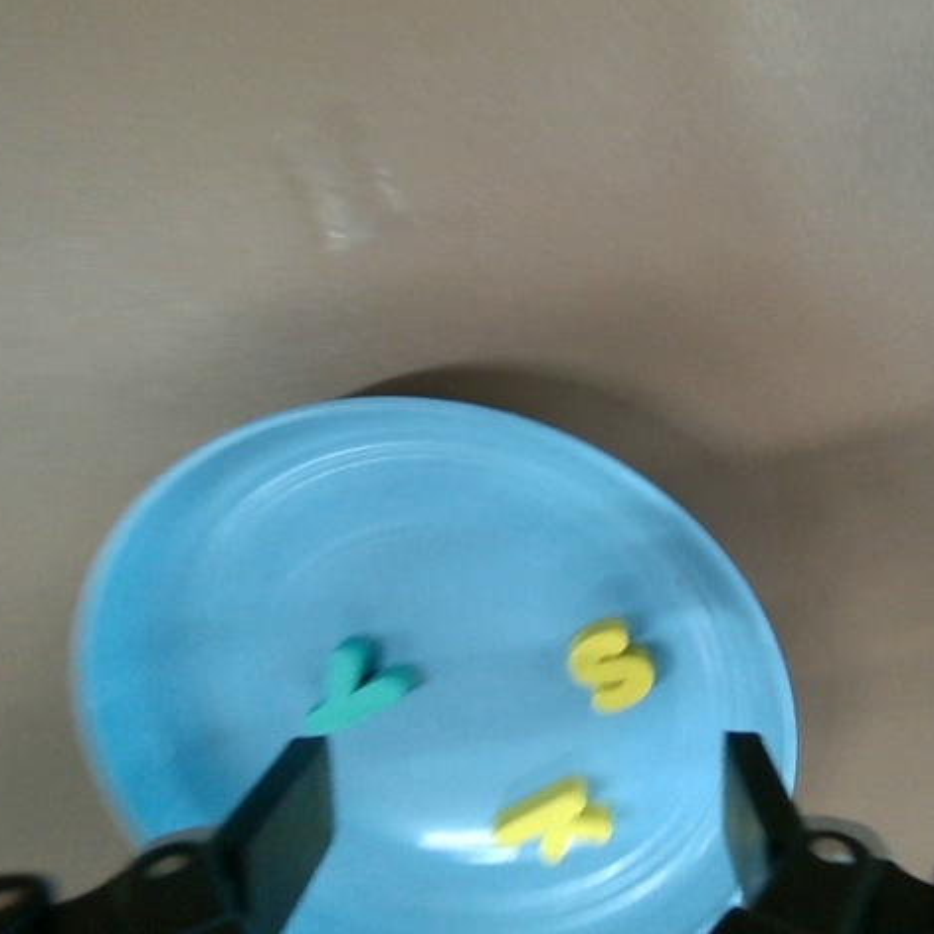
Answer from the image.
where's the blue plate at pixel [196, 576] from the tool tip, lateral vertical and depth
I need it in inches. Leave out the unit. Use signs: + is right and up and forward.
(-3.8, 1.1, 2.0)
